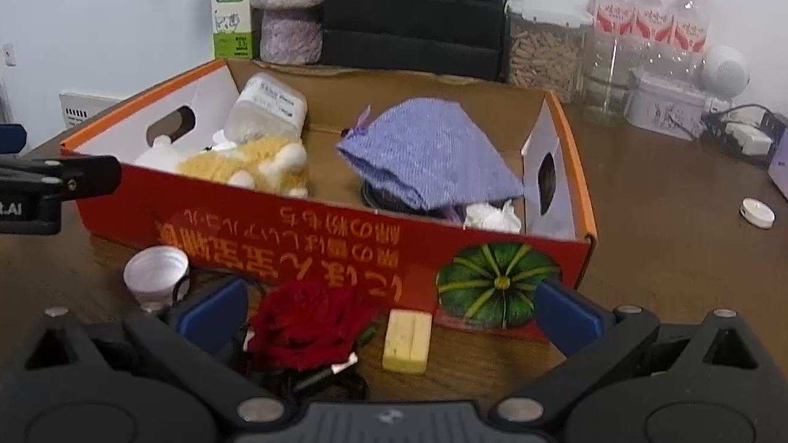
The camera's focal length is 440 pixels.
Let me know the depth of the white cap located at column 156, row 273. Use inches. 9.1 inches
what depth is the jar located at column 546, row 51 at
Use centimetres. 55.6 centimetres
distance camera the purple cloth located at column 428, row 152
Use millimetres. 291 millimetres
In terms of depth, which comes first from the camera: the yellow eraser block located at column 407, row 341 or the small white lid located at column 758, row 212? The yellow eraser block
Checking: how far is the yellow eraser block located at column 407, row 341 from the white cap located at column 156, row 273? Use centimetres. 15.2 centimetres
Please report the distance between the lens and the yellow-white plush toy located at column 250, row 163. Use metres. 0.274 metres
